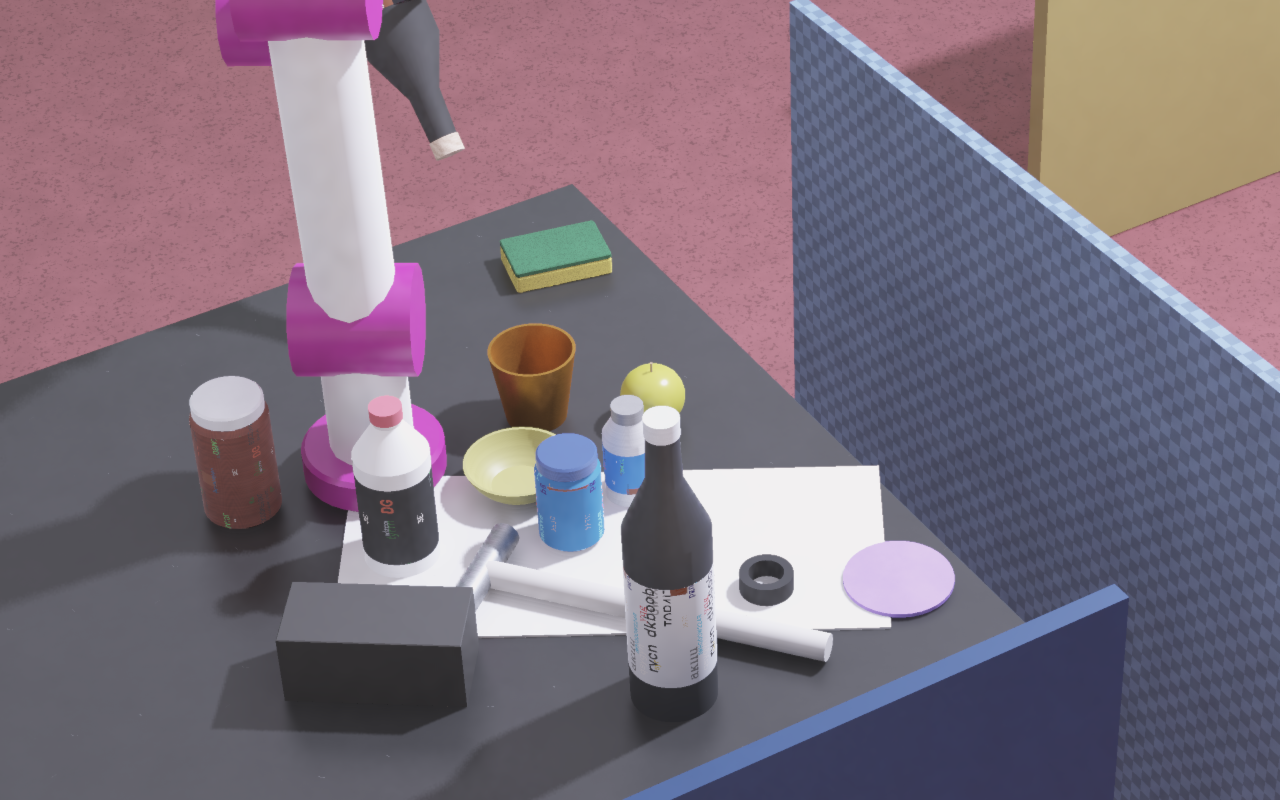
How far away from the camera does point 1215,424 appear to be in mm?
2789

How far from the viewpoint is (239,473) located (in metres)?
2.738

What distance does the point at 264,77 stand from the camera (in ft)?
16.330

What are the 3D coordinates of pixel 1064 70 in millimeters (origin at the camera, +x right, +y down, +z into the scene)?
(605, -469, 4268)

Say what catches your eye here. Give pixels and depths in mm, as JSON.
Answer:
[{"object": "bottle", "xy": [669, 583], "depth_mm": 2461}, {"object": "box", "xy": [378, 644], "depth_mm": 2546}]

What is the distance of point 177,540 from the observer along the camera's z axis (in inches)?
109.30

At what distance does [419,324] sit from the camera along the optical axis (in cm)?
274.2

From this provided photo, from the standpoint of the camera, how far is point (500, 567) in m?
2.684

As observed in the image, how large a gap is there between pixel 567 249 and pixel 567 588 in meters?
0.527

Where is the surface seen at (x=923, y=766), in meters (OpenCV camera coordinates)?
(0.233, 0.301, 2.463)

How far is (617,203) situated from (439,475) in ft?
6.125

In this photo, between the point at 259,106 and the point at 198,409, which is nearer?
the point at 198,409

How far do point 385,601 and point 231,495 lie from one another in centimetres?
24.2

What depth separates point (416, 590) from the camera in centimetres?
259.8

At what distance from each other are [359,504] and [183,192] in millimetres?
2120

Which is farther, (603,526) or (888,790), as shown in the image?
(603,526)

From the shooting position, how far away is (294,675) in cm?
257.8

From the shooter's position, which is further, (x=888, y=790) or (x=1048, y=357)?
(x=1048, y=357)
